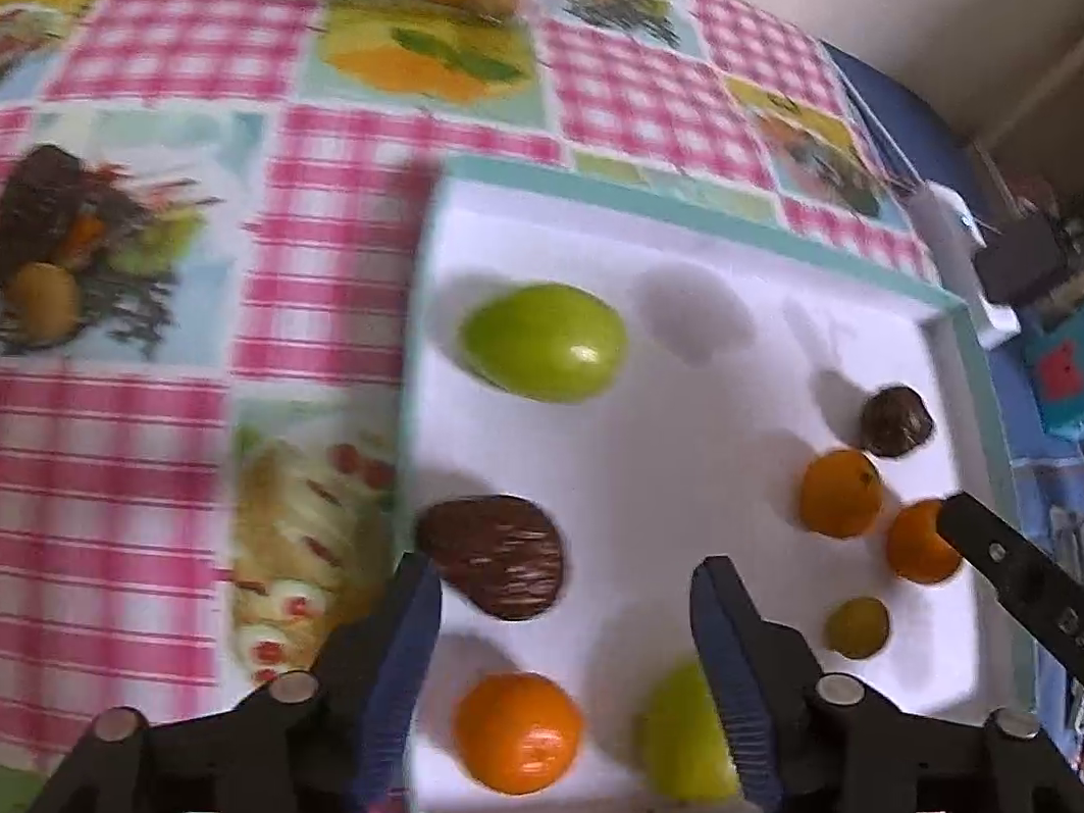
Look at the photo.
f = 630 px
**Would the white tray seen at (761,336) appear on the left or right if this photo were shown mirrored?**
left

**Which way should the camera pan to bring the white tray seen at (761,336) to the centre of the view, right or left?**
right

